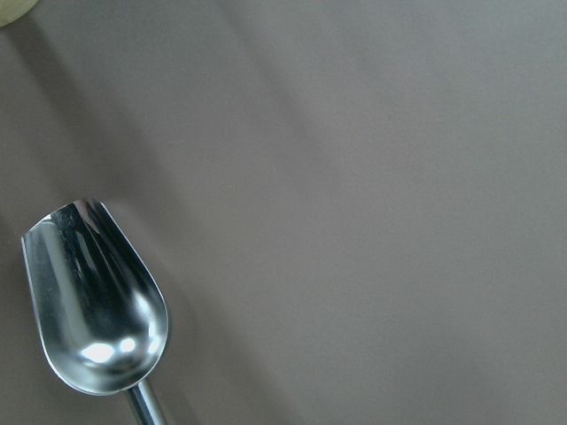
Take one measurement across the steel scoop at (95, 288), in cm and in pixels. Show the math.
Real size ≈ 14.6 cm
Edges: (76, 201), (118, 391)
Size in pixels = √((118 - 76)² + (391 - 201)²) = 195 px
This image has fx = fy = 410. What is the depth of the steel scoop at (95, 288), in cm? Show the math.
Depth = focal length · real size / size in pixels = 410 · 14.6 / 195 = 30.7 cm
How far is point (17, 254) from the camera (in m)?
0.334
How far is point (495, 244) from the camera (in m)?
0.344
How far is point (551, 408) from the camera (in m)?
0.360
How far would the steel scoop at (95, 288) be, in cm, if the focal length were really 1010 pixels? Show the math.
Depth = focal length · real size / size in pixels = 1010 · 14.6 / 195 = 75.6 cm
